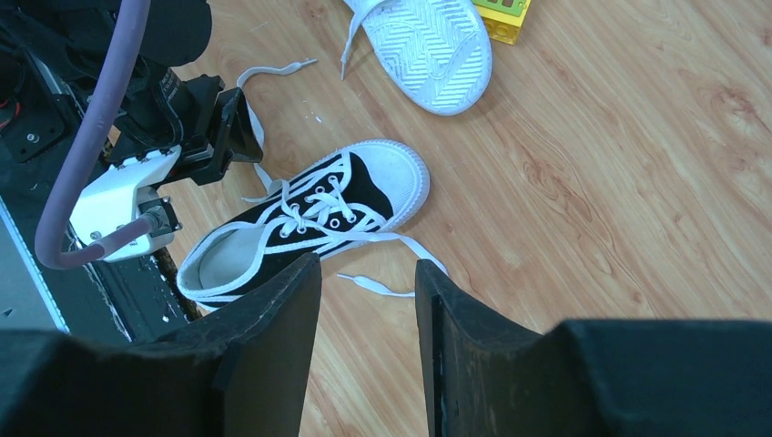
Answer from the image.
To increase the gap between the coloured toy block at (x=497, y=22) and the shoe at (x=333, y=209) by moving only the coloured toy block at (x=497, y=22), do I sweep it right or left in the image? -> right
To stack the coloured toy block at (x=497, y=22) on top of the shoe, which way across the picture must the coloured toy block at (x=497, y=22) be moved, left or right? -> left
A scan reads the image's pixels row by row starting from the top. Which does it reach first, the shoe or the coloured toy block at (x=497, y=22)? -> the coloured toy block
